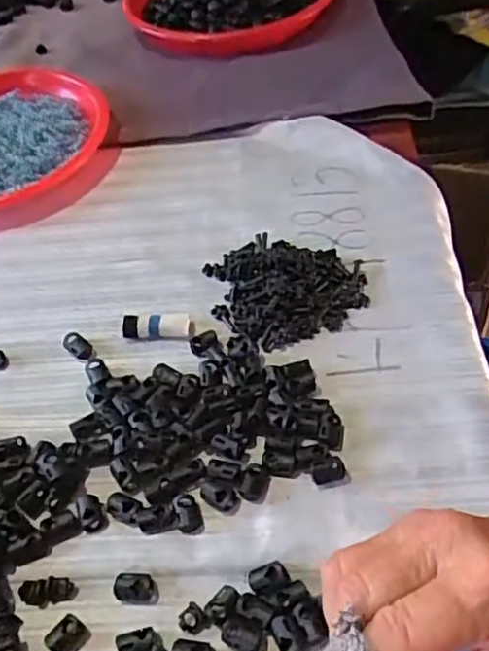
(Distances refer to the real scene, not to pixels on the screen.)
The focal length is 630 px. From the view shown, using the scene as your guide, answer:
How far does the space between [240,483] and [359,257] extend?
203 millimetres

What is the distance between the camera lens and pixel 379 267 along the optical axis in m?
0.466

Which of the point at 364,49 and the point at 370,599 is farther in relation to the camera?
the point at 364,49

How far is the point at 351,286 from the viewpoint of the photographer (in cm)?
45.7

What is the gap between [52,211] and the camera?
565 millimetres

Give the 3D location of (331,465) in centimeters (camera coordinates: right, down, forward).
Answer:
(5.1, 8.2, 36.0)

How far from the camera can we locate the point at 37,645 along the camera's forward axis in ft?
1.061

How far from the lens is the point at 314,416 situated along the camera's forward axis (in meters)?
0.384

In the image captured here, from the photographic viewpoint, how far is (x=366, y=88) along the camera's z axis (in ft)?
1.837

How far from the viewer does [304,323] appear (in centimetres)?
44.0

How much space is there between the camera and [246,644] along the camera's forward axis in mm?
309

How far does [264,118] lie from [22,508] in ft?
1.288

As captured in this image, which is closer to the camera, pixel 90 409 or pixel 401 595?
pixel 401 595

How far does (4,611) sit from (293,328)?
247 mm

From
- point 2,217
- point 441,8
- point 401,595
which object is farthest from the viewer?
point 441,8

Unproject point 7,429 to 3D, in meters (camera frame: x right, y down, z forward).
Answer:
(-0.155, 0.068, 0.409)

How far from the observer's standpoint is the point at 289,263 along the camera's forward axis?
1.515ft

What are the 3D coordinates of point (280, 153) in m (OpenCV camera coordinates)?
(0.032, -0.152, 0.567)

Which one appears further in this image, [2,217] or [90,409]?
[2,217]

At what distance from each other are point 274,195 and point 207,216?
60 mm

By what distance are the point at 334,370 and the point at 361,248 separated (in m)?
0.112

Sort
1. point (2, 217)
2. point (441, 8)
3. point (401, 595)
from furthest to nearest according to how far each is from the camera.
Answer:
point (441, 8), point (2, 217), point (401, 595)

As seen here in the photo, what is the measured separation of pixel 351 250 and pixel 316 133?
14.1cm
